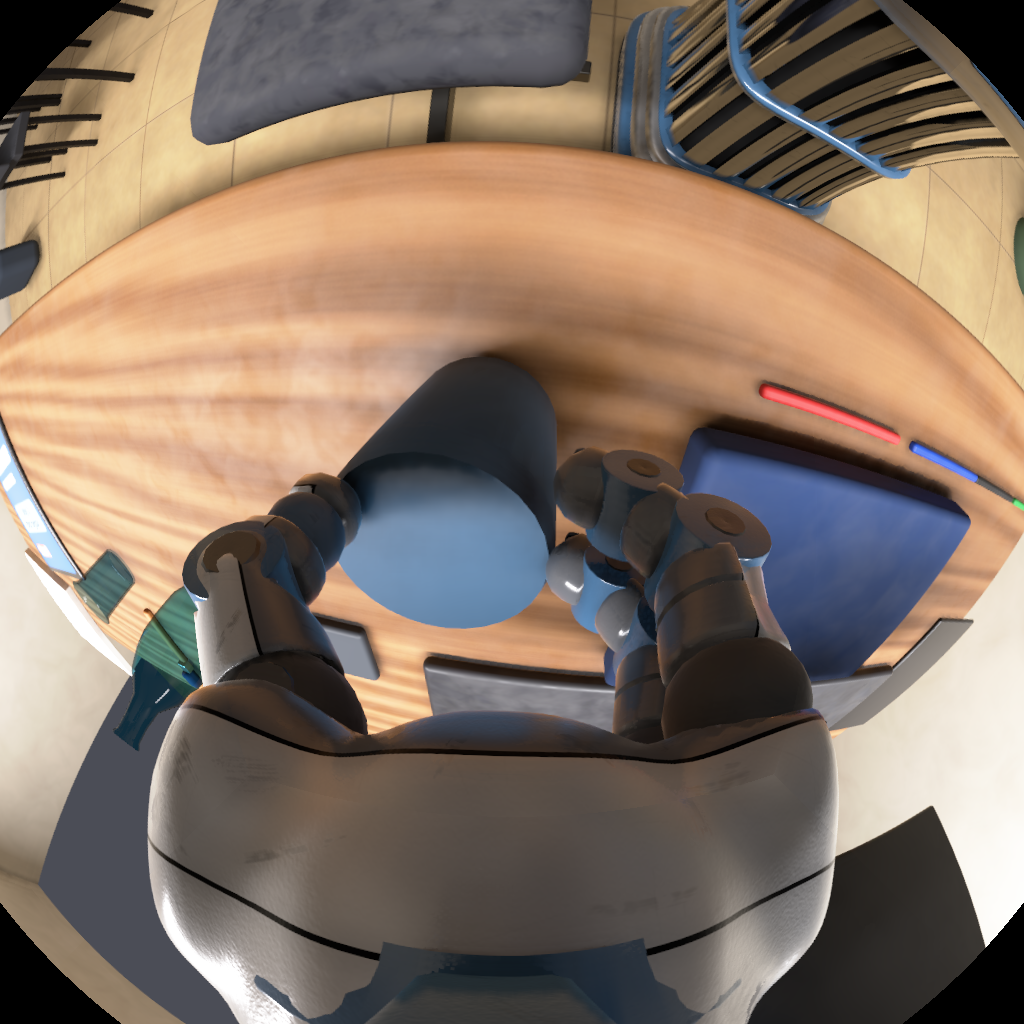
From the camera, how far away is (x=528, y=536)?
0.376 feet

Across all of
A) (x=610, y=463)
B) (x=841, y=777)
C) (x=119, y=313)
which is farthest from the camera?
(x=841, y=777)

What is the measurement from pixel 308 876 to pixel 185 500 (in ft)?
1.253

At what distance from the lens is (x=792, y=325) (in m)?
0.151

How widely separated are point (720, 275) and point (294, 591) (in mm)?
211

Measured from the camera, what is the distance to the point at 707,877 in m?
0.021

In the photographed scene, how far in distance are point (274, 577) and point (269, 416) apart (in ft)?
0.649

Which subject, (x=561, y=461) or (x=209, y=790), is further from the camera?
(x=561, y=461)

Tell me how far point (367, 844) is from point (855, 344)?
0.895 feet

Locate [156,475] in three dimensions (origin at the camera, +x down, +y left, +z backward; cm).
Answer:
(-3.5, 33.6, -25.7)

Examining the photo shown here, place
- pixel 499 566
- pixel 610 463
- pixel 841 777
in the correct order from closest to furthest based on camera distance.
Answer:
pixel 610 463 < pixel 499 566 < pixel 841 777

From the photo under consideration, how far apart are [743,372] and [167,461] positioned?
43.5 centimetres

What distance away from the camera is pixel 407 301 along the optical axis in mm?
170

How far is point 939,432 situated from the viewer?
6.20 inches

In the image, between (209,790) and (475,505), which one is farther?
(475,505)

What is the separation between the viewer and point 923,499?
0.163m

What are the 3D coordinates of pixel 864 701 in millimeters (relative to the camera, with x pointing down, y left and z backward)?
(298, -555, -377)

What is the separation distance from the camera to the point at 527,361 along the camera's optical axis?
18.5cm

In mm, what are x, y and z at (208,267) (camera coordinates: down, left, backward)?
(-152, 188, -154)

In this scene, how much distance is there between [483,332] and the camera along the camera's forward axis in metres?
0.178

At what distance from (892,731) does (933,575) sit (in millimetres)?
2732

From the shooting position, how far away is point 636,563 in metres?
0.085

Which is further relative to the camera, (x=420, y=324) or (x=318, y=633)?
(x=420, y=324)
